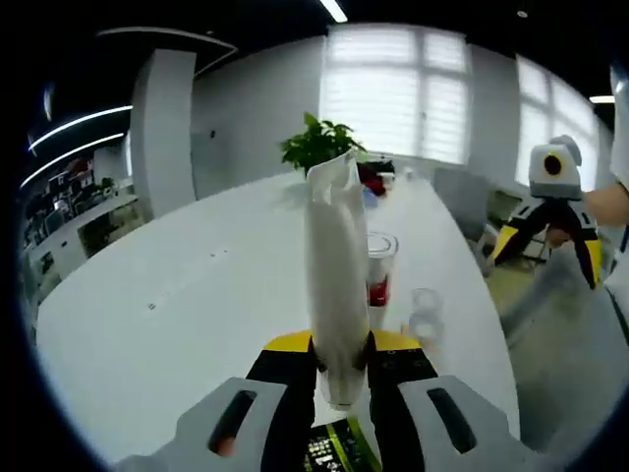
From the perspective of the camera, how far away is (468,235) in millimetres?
1357

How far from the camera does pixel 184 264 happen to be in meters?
0.40

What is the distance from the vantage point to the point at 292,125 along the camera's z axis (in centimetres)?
213.8

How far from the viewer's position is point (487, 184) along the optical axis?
117.5 centimetres

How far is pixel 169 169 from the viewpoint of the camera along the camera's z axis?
179.0 centimetres

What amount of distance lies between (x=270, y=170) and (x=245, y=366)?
8.456 feet

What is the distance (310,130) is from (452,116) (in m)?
1.79

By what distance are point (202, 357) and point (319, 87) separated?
253.7 centimetres

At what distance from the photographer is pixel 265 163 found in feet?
7.94

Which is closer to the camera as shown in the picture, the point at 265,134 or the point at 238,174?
the point at 265,134

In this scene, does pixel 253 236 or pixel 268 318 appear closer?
pixel 268 318

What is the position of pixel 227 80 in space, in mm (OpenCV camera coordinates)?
(-1529, -2312, 1984)

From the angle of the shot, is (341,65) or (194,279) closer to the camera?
(194,279)

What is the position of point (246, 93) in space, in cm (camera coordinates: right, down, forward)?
(-116.7, -195.6, 204.1)

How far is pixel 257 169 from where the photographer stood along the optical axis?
2.48 meters

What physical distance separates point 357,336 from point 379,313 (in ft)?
0.27

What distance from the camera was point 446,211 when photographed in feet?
2.63
